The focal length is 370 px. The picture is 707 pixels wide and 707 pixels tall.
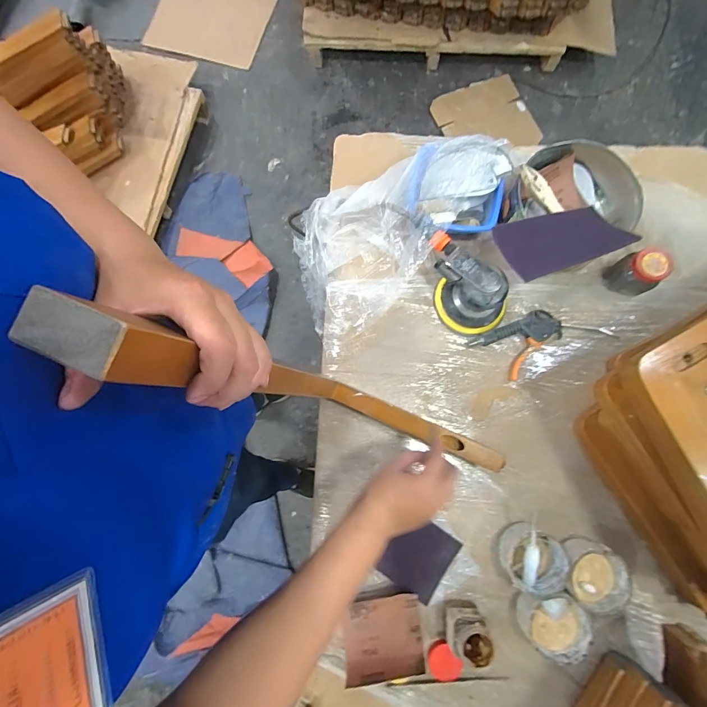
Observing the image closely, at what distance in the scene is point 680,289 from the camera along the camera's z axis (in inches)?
24.09

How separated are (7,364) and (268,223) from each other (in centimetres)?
136.8

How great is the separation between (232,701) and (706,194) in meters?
0.95

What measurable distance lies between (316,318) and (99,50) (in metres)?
1.51

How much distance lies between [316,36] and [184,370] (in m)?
1.80

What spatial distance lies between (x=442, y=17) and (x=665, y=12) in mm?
1019

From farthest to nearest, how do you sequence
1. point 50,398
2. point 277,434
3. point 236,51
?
point 236,51 → point 277,434 → point 50,398

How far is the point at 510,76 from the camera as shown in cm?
152.5

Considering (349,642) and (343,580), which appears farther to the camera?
(349,642)

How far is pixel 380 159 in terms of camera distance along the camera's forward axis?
2.246 ft

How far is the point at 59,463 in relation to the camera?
0.18 meters

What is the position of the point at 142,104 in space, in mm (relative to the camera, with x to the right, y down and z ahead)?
(-827, -979, 1445)

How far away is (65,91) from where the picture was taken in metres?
1.26

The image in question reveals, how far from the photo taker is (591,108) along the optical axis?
4.847ft

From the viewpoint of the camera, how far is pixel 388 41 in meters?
1.45

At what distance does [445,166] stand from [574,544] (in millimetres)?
603

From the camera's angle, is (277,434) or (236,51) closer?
(277,434)

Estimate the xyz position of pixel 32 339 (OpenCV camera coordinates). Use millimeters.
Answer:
(-137, -6, 157)

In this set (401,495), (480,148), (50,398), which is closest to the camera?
(50,398)

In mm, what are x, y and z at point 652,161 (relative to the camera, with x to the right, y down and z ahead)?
(522, -335, 643)

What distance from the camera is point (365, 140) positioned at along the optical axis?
2.224ft

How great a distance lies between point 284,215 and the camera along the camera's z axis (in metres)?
1.41

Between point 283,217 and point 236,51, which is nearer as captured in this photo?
point 283,217
